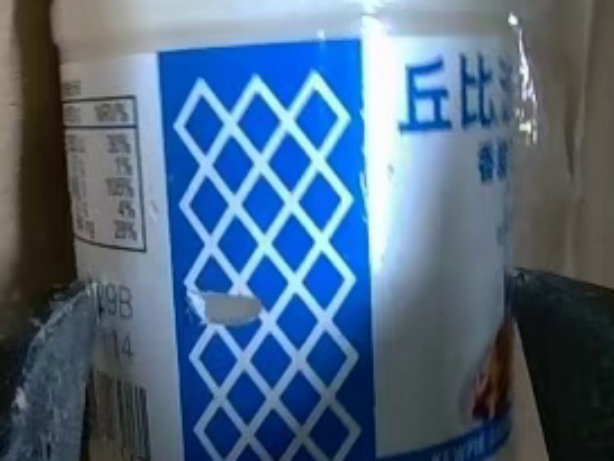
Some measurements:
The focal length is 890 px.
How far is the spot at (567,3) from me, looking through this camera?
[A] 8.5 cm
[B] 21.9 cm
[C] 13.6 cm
[C] 13.6 cm
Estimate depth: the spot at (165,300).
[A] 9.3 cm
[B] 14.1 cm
[A] 9.3 cm
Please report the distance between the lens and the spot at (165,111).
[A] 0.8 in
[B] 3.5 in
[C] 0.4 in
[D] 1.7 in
[B] 3.5 in
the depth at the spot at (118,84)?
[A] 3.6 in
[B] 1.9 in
[A] 3.6 in
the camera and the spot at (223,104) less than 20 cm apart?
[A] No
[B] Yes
[B] Yes
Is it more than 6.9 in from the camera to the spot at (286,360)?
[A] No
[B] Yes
[A] No
